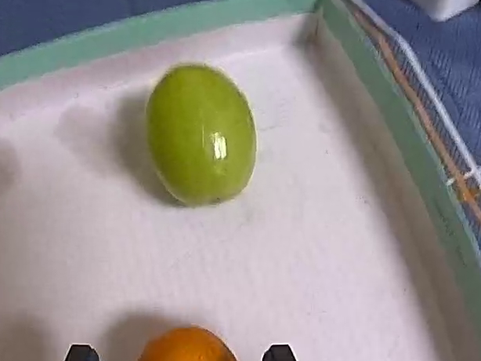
Query: How wide is the green fruit at pixel 202,136, for grasping purposes, in millimeters?
Result: 35 millimetres.
Query: What depth would a depth sensor at the camera report for the green fruit at pixel 202,136, in millimeters?
Result: 149 millimetres.
